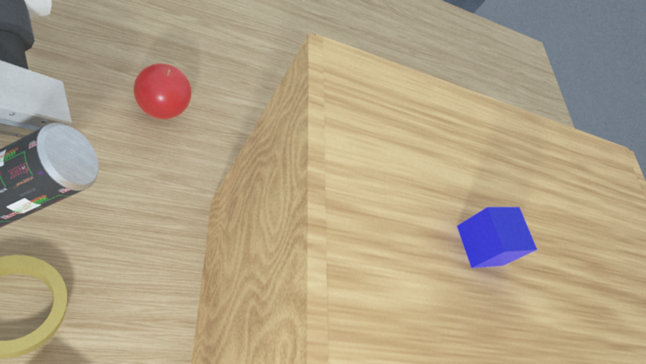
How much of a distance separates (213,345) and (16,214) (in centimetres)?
22.3

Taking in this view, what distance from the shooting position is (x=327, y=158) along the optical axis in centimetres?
35.6

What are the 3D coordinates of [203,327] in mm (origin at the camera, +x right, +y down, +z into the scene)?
(-133, 162, 537)

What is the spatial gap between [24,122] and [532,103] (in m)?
1.08

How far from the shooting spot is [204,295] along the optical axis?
0.57 m

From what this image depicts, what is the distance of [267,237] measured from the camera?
395mm

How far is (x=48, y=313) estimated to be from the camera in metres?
0.52

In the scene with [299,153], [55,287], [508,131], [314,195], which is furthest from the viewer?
[55,287]

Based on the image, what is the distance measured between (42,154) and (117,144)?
0.24 metres

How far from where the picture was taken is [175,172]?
662 mm

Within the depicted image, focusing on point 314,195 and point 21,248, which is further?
point 21,248

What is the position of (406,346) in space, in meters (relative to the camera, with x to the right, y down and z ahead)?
(0.054, 0.105, 0.309)

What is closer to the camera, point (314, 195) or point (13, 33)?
point (314, 195)

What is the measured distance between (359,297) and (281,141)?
0.536 ft

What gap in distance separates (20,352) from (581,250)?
21.48 inches

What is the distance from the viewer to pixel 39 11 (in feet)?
1.71

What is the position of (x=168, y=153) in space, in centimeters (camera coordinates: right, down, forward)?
(-21.6, -4.0, 67.1)

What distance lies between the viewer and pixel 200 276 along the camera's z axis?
609 mm

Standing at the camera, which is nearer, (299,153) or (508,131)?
(299,153)

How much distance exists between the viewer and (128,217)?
604 mm

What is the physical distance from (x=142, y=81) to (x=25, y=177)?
0.26 m

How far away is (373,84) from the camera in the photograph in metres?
0.42

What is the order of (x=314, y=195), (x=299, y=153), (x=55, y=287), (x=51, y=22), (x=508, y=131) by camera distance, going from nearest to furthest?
1. (x=314, y=195)
2. (x=299, y=153)
3. (x=508, y=131)
4. (x=55, y=287)
5. (x=51, y=22)
